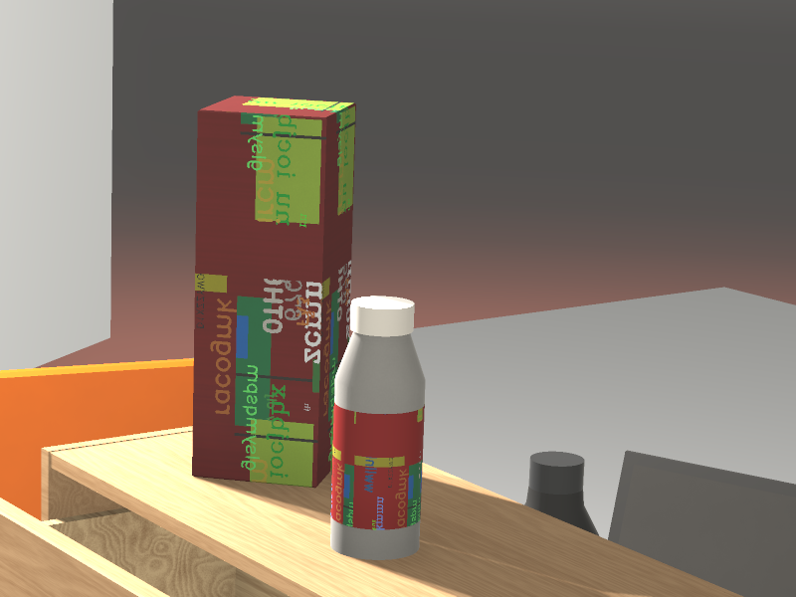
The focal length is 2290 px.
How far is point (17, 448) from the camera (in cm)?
267.2
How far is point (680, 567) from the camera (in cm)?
162.1
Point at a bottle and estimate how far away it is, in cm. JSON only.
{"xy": [378, 434], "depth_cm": 107.4}
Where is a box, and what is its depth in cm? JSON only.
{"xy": [271, 286], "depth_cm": 118.2}
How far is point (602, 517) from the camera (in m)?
5.033
